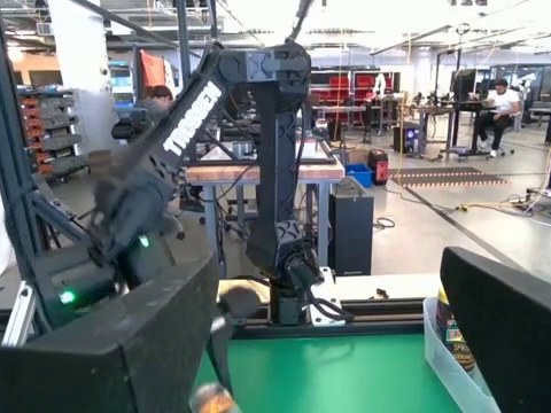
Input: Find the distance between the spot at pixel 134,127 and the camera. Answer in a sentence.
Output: The spot at pixel 134,127 sits about 6.8 feet away.
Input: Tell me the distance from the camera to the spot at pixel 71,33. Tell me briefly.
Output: About 14.5 feet from the camera.
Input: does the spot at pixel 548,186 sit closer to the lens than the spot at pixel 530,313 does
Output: no
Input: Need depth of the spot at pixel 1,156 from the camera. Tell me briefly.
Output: 1.6 feet.
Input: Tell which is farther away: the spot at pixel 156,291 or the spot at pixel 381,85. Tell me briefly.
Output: The spot at pixel 381,85, by depth.
